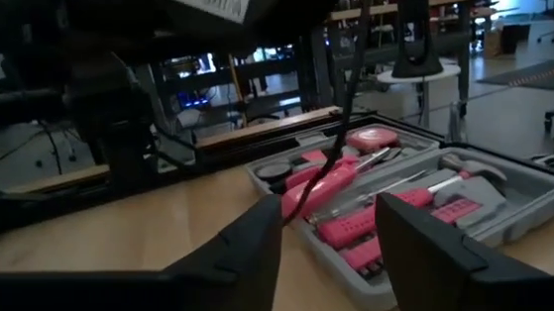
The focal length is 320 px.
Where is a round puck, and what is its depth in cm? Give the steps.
Location: (272, 171)
Opposite edges: (258, 176), (291, 168)
Size in the image = sqrt((291 - 258)^2 + (176 - 168)^2) = 34 px
Real size: about 3.9 cm
Depth = focal length * real size / size in the image = 320 * 3.9 / 34 = 36.7 cm
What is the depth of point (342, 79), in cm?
233.3
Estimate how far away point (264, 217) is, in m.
0.08
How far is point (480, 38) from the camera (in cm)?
436.4
